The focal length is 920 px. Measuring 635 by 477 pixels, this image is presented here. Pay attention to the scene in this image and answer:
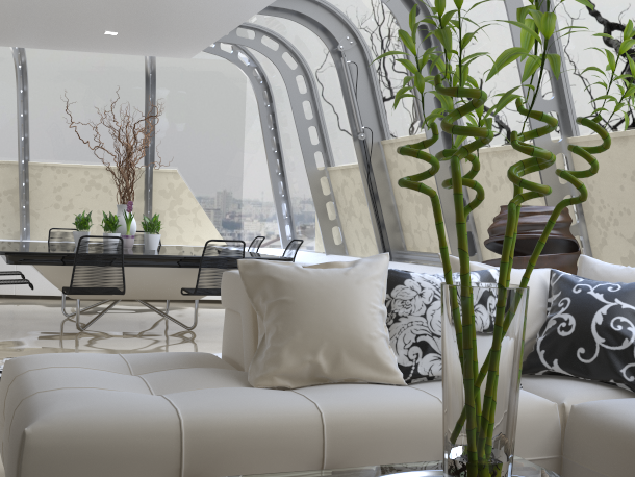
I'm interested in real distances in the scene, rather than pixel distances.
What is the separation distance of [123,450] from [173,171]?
956cm

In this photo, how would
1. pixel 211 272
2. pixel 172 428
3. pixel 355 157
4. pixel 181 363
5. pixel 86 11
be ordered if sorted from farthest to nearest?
pixel 355 157 → pixel 86 11 → pixel 211 272 → pixel 181 363 → pixel 172 428

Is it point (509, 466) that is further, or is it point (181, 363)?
point (181, 363)

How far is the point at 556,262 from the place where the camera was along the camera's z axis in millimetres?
5265

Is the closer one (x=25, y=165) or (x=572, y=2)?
(x=572, y=2)

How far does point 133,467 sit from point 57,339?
220 inches

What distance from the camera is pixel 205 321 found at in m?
9.88

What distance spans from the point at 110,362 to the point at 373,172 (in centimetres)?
564

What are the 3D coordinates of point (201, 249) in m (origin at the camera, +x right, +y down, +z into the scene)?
(-1.23, 0.12, 9.91)

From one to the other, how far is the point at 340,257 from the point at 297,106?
1.80 m

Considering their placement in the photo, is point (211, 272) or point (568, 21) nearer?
point (568, 21)

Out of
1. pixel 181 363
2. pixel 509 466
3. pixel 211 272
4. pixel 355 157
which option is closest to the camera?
pixel 509 466

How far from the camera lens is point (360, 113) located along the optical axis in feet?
29.6

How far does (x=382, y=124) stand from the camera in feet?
29.7

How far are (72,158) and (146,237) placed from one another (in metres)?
3.38

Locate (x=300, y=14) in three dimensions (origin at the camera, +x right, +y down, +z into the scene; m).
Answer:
(-0.16, -2.15, 8.87)

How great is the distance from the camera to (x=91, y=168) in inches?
472

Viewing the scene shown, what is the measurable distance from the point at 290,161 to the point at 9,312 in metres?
3.91

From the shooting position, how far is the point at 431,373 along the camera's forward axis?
3468mm

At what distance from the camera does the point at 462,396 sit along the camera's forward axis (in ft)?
6.66

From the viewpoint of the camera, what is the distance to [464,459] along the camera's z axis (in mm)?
2033

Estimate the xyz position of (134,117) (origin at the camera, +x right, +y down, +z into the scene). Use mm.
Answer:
(-2327, -1550, 11935)

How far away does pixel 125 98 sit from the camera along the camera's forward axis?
38.9 ft
